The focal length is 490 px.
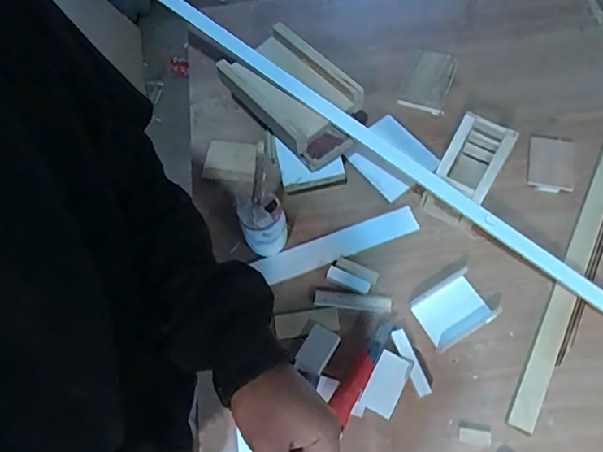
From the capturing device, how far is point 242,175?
0.814 meters

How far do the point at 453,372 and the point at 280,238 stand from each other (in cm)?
30.2

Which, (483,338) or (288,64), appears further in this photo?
(288,64)

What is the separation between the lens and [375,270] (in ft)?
2.369

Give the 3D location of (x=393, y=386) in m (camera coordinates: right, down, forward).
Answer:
(0.120, 0.208, 0.635)

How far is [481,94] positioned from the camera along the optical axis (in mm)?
873

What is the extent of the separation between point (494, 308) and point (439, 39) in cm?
56.2

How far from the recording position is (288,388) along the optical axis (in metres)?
0.355

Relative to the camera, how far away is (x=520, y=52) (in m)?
0.893

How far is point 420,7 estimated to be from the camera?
1.010 meters

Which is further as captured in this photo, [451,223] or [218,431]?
[451,223]

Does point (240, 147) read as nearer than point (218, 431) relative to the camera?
No

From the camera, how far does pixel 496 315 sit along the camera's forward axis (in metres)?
0.676

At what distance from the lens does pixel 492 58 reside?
900mm

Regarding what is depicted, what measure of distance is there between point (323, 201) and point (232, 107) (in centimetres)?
26.9

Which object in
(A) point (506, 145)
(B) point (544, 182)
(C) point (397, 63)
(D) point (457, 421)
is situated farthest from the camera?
(C) point (397, 63)

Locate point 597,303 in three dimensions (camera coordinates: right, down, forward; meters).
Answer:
(0.401, 0.105, 0.662)

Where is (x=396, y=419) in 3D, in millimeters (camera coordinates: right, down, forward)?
(123, 249, 628)

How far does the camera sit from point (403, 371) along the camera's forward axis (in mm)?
638

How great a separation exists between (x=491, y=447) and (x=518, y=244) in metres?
0.269

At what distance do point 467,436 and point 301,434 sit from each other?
1.177 ft

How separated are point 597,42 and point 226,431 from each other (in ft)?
3.097

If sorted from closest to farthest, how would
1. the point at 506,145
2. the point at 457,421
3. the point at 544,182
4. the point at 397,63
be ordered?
the point at 457,421 < the point at 506,145 < the point at 544,182 < the point at 397,63
